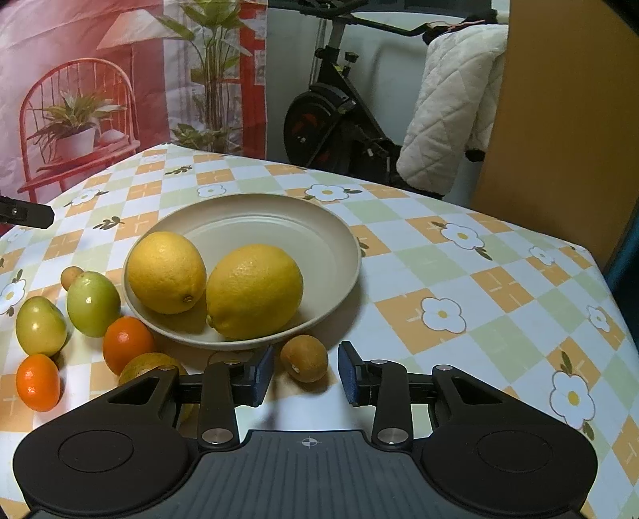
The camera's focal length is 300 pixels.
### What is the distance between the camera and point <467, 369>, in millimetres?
180 millimetres

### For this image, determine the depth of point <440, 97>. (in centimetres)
56.0 centimetres

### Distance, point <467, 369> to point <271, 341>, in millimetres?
136 millimetres

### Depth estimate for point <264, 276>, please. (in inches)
6.7 inches

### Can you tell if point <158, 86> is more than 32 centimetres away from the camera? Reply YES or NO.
YES

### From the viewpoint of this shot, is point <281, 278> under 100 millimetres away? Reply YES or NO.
NO

